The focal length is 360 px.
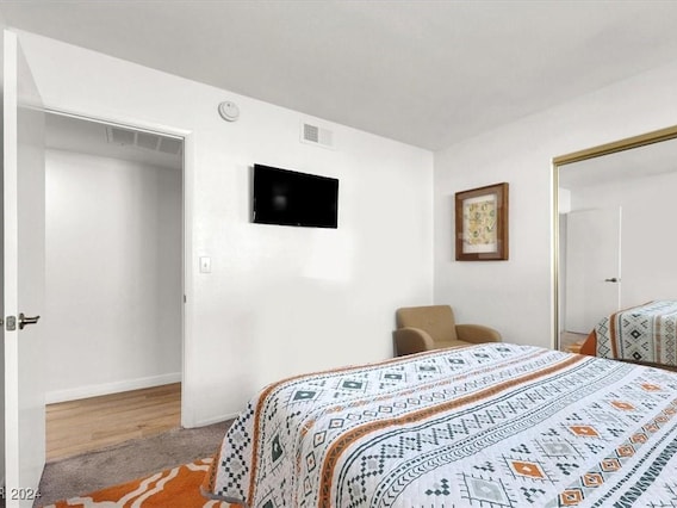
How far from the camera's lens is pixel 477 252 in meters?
3.40

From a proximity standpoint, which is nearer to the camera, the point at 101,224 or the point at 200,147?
the point at 200,147

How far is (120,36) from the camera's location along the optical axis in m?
2.12

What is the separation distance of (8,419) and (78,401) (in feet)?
7.29

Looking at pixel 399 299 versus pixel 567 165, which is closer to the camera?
pixel 567 165

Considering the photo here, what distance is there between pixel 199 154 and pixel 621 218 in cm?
298

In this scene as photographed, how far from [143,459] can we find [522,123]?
3.70 m

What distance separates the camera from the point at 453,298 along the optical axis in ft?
12.1

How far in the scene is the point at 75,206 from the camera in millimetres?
3421

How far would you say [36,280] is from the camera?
190 centimetres

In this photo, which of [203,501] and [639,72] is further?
[639,72]

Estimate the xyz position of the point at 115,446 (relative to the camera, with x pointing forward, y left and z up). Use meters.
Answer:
(2.38, 1.42, -1.23)

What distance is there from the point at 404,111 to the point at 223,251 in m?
1.83

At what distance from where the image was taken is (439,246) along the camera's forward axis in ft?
12.6

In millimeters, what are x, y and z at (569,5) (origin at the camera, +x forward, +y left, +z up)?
(1729, -1139, 1225)

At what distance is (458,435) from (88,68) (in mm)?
2792

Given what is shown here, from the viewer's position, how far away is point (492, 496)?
2.46ft

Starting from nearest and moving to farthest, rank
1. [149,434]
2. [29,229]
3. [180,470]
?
[29,229] < [180,470] < [149,434]

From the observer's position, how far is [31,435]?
5.80 feet

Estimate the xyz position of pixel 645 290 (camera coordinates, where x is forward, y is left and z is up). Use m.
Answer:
(2.29, -2.02, -0.24)

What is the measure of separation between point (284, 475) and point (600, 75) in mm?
2957

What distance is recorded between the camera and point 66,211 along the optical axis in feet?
11.1

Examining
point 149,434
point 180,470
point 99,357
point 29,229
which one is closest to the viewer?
point 29,229
